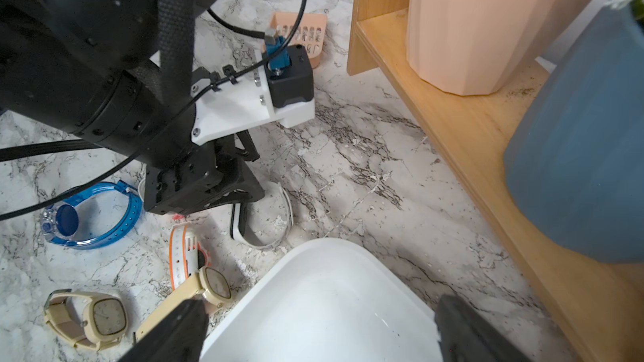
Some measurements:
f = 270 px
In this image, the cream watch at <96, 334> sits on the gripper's left.
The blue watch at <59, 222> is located 29cm from the end effector's fingertips.
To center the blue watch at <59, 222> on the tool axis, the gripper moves 24cm to the left and 7cm down.
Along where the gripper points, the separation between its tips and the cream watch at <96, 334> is 7cm.
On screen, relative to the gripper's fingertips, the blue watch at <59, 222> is higher.
